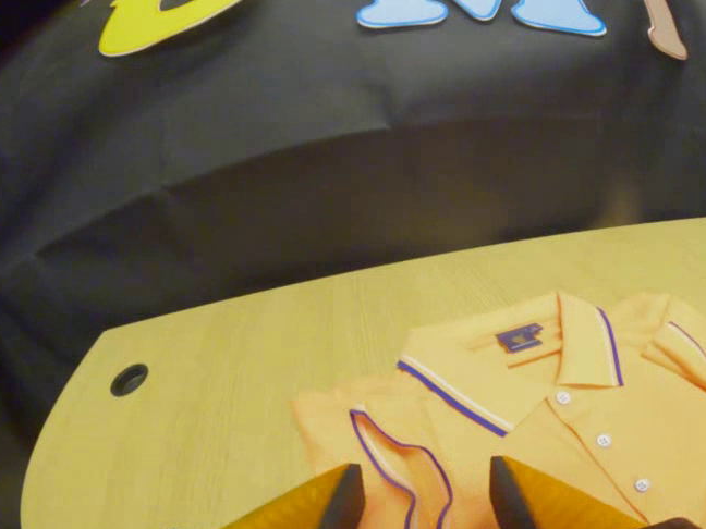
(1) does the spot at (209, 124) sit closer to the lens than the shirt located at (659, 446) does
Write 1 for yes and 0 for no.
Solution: 0
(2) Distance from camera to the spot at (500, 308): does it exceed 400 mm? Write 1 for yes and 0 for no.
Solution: 0
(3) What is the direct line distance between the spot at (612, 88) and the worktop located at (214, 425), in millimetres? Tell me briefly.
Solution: Just about 654 mm.
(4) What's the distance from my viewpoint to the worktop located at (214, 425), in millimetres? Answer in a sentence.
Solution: I'd estimate 231 mm.
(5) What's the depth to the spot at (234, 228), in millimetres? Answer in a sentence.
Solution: That's 444 mm.
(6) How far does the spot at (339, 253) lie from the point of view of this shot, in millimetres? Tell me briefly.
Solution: 461 mm.
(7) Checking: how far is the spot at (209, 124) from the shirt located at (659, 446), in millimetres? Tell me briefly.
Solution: 553 mm or so.
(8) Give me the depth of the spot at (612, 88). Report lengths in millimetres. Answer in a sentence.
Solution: The spot at (612, 88) sits about 340 mm away.
